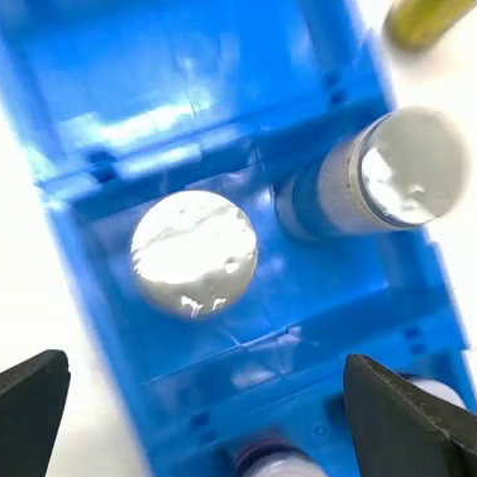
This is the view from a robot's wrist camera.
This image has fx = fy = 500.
The silver lid at (x=195, y=243) — how far ahead of the fingertips along the approach axis (inches)?
Answer:
3.5
Could you estimate how far the silver-lidded jar at (x=395, y=177) is from the fingertips of the gripper (inches)?
Answer:
6.2
